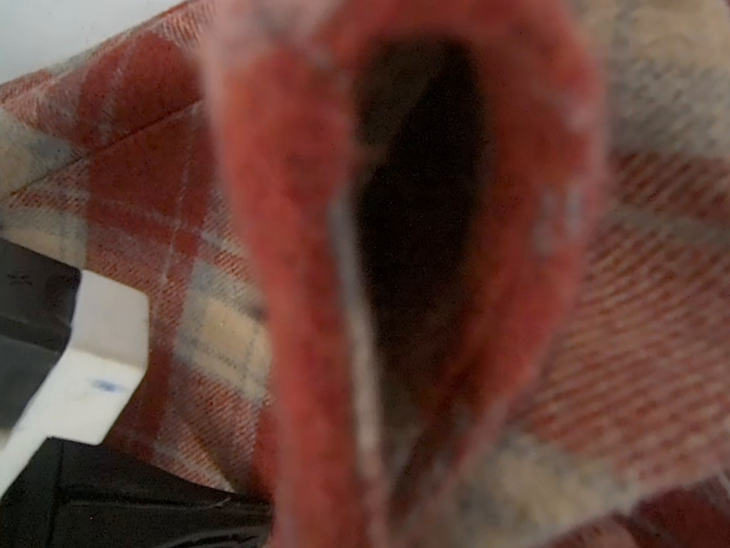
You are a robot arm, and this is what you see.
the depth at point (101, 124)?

0.191 meters

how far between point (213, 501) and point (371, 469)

0.148 meters

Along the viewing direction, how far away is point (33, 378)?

0.124 meters

